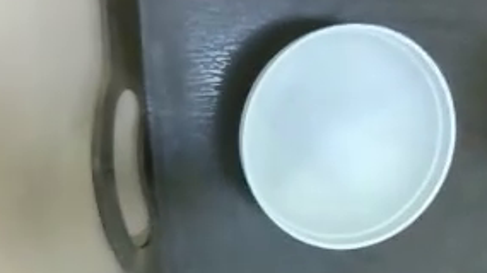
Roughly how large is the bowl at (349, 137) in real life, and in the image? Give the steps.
True size ≈ 11.6 cm
Opposite edges: (347, 24), (347, 249)
Size in the image = 249 - 24 = 225 px
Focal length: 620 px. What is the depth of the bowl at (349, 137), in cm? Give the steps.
Depth = focal length * true size / size in the image = 620 * 11.6 / 225 = 32.0 cm
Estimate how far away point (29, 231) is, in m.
0.326
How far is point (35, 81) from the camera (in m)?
0.304
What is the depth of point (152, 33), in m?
0.312
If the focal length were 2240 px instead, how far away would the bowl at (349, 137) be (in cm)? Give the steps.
Depth = focal length * true size / size in the image = 2240 * 11.6 / 225 = 115.5 cm
